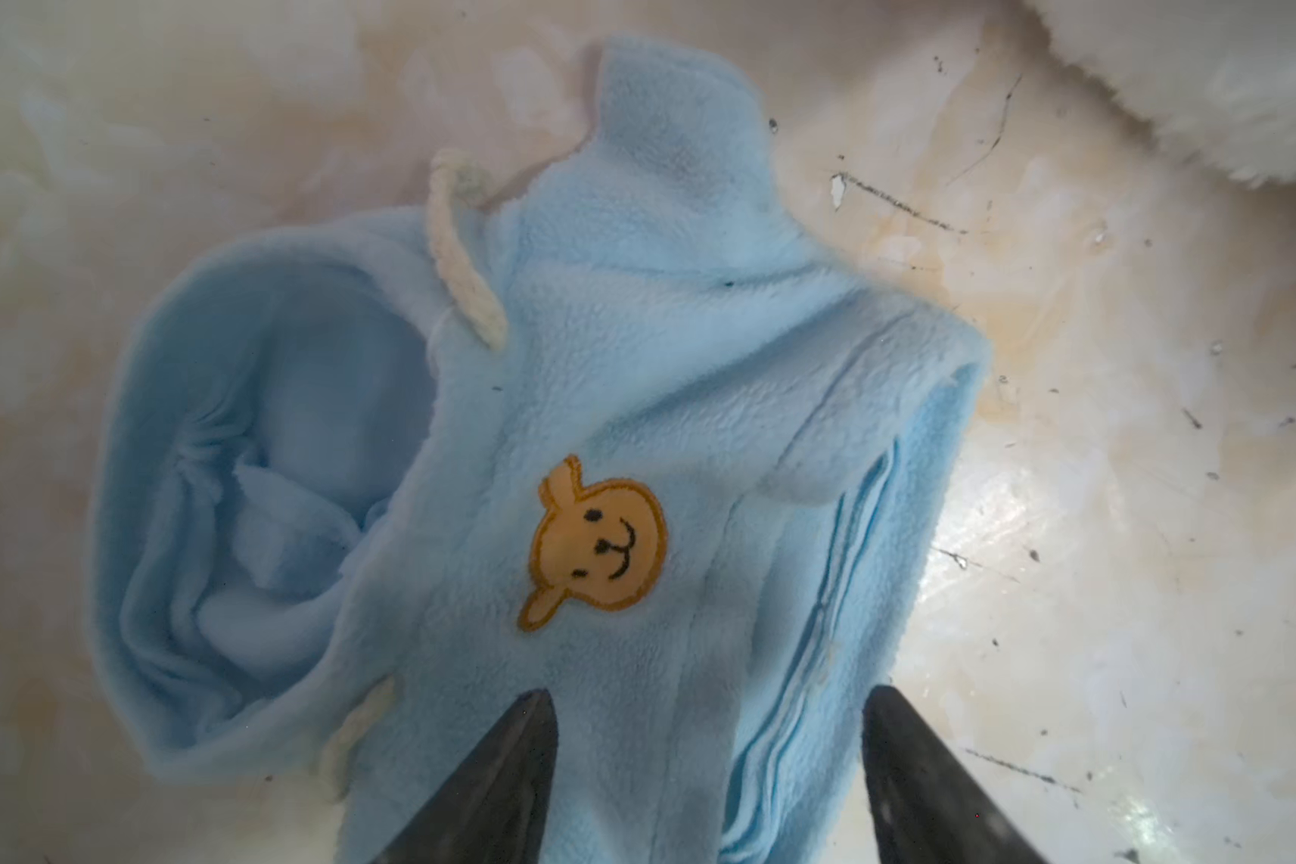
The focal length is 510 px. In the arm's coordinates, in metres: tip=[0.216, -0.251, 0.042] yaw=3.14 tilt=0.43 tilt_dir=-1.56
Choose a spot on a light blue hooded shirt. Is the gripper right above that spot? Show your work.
Light blue hooded shirt: at (638, 354)
Going straight down, the gripper lands at: (700, 667)
Offset right in the image ≈ -0.011 m
Offset up in the image ≈ 0.065 m
Image right, in the arm's axes = (cos(yaw), sin(yaw)) = (cos(3.14), sin(3.14)) = (-1.000, 0.002)
Image up, in the arm's axes = (-sin(yaw), cos(yaw)) = (-0.002, -1.000)
Move = offset right * image right + offset up * image up = -0.011 * (-1.000, 0.002) + 0.065 * (-0.002, -1.000) = (0.011, -0.065) m
Target = tip + move = (0.216, -0.251) + (0.011, -0.065) = (0.227, -0.316) m
Length of the move = sqrt(0.011^2 + (-0.065)^2) = 0.066 m
Lined up (within 0.02 m)? 0.066 >= 0.02, so no
